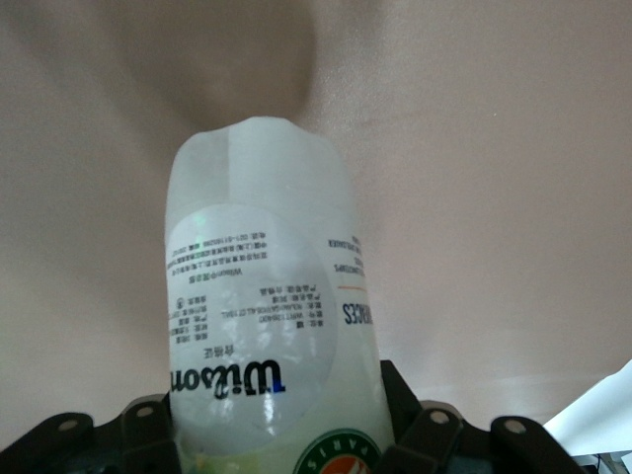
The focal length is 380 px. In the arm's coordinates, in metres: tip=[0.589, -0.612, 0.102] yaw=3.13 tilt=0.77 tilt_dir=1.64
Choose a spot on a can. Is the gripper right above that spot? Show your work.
Can: pixel (263, 315)
Where the gripper would land: (285, 207)
Gap right in the picture: about -0.004 m
Gap up in the picture: about 0.071 m (measured parallel to the ground, though from here the point appears below the landing spot)
Picture right, in the arm's axes = (cos(yaw), sin(yaw)) = (cos(3.13), sin(3.13)) = (-1.000, 0.012)
Picture up, in the arm's axes = (-sin(yaw), cos(yaw)) = (-0.012, -1.000)
Move = gap right * picture right + gap up * picture up = -0.004 * (-1.000, 0.012) + 0.071 * (-0.012, -1.000) = (0.003, -0.071) m
Goal = tip + move = (0.589, -0.612) + (0.003, -0.071) = (0.592, -0.683) m
Length of the move = sqrt(0.003^2 + (-0.071)^2) = 0.071 m
Lined up (within 0.02 m)? 0.071 >= 0.02, so no
